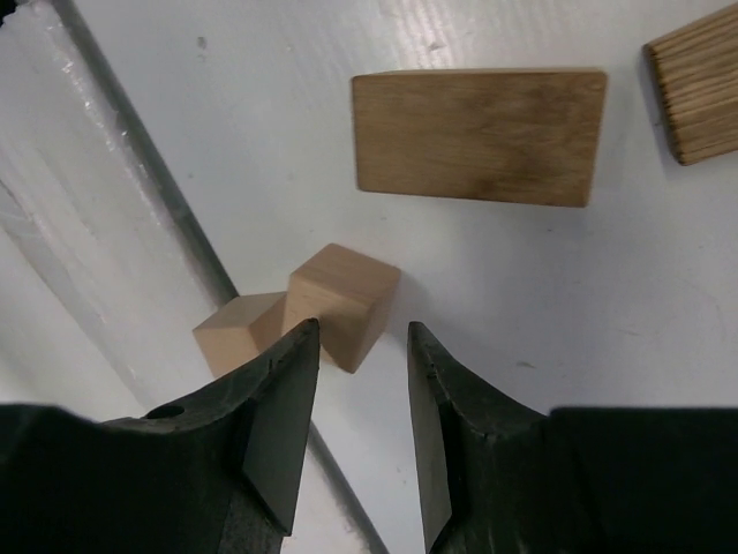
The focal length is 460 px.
Along the viewing direction, how far away is the tan brick located at (479, 135)? Give it in m. Number only.

0.108

What depth does the camera see point (449, 406) at? Give it in m. Number only.

0.079

Can you tell me which is farther away, the metal rail located at (138, 162) or the tan cube located at (343, 302)?

metal rail

Report the depth value at point (712, 148). Give it in m. Number only.

0.103

Farther one, point (270, 44) or point (115, 72)?

point (115, 72)

Which of point (92, 279) and point (245, 157) is at the front, depth-wise?

point (245, 157)

Could you work out the distance between the metal rail located at (138, 162) and the tan brick located at (479, 135)? Give it in m. Number only.

0.149

Can you tell if point (682, 178) is more than 0.07 m away from the camera? Write 1 for yes and 0 for no.

1

